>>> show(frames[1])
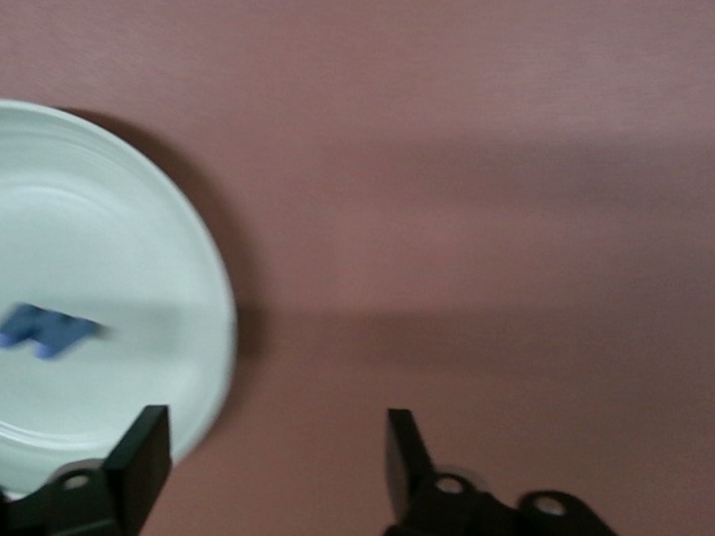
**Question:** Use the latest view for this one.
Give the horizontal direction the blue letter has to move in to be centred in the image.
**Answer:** right

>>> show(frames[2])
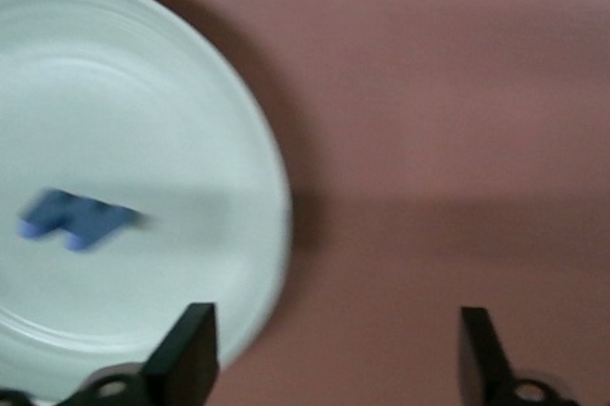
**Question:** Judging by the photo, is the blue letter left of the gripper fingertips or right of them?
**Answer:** left

